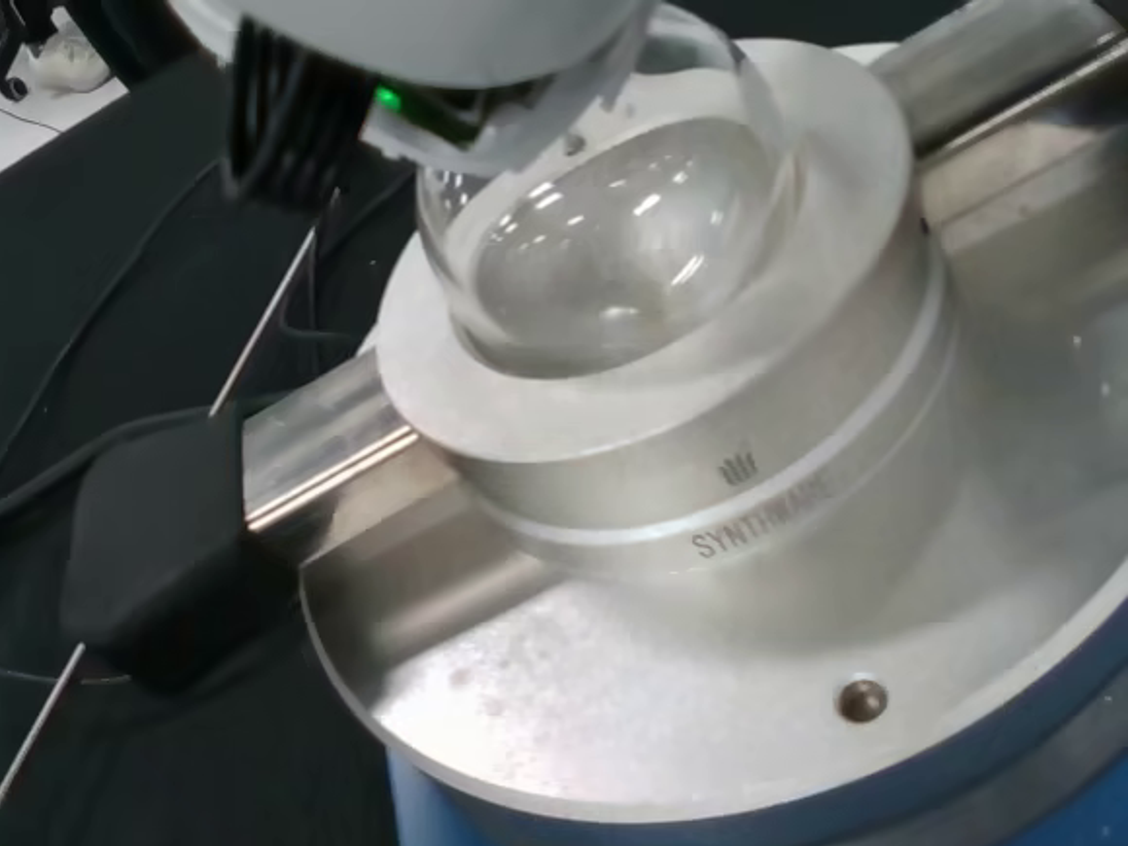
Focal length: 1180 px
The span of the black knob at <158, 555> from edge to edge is three centimetres.
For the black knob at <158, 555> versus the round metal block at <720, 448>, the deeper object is the black knob.
